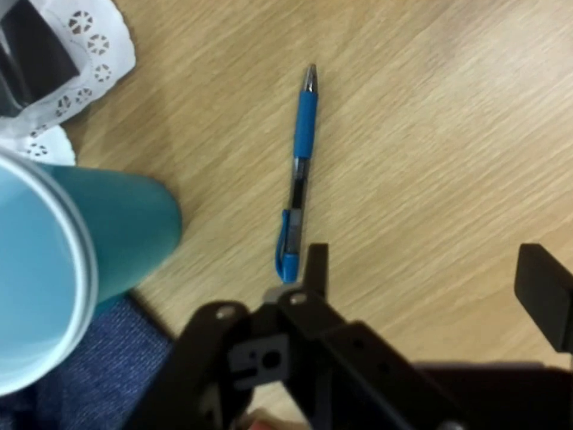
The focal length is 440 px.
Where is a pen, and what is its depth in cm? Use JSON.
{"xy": [288, 243], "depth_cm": 27.0}
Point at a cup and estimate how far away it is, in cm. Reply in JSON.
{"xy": [68, 230], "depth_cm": 15.6}
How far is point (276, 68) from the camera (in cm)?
25.6
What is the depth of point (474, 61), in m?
0.249
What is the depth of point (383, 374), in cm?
8.5
